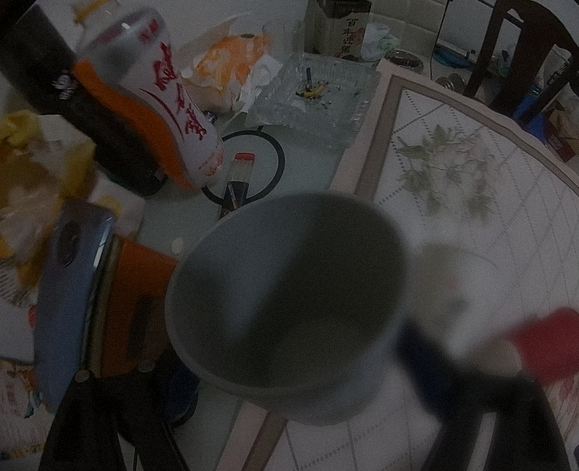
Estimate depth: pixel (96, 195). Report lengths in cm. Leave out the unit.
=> 16.7
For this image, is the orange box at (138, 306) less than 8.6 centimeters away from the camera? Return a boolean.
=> false
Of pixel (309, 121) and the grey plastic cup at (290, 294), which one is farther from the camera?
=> pixel (309, 121)
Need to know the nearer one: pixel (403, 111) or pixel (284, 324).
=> pixel (284, 324)
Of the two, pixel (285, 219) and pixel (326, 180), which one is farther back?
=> pixel (326, 180)
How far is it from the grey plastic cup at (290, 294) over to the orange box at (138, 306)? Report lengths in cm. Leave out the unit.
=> 10.4
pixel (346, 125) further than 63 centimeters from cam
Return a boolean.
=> false
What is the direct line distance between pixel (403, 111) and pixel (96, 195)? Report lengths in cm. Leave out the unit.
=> 34.4
